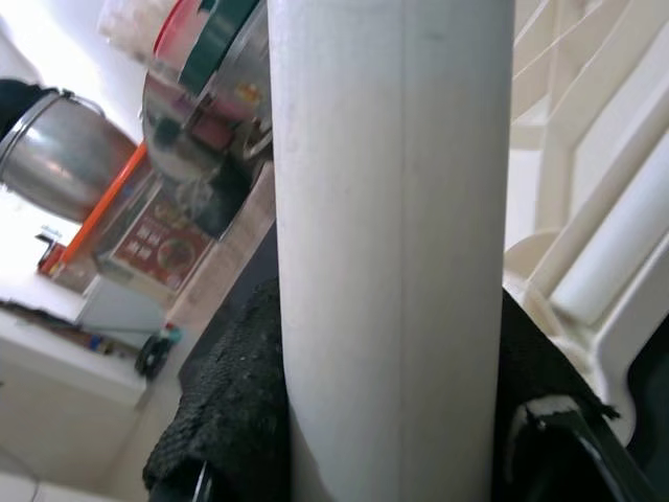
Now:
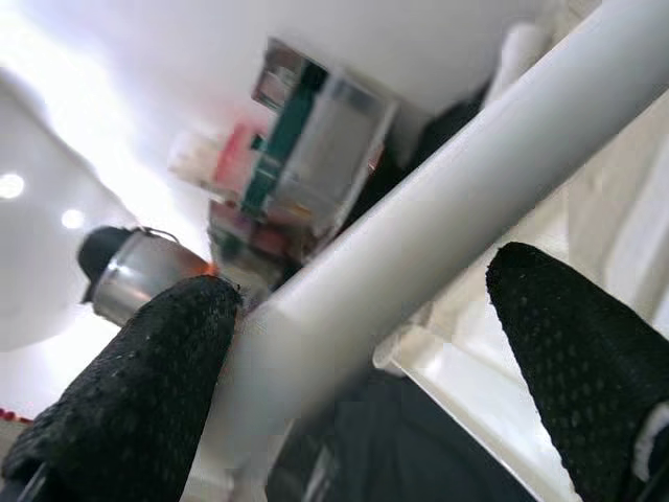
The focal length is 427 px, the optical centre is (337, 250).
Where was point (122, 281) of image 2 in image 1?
[32, 147]
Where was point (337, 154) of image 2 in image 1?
hidden
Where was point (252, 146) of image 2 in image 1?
[202, 7]
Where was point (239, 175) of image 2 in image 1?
[184, 45]
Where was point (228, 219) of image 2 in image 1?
[166, 98]
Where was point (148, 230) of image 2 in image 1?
[68, 94]
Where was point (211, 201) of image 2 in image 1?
[148, 76]
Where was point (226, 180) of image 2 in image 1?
[168, 53]
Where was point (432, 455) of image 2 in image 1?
hidden
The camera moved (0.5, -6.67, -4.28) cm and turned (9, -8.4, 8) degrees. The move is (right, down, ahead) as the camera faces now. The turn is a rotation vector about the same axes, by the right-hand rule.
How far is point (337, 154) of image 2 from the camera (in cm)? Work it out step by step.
In image 1: hidden, so can't triangulate
Depth ≈ 81.8 cm
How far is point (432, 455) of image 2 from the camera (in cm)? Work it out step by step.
In image 1: hidden, so can't triangulate
Depth ≈ 40.8 cm
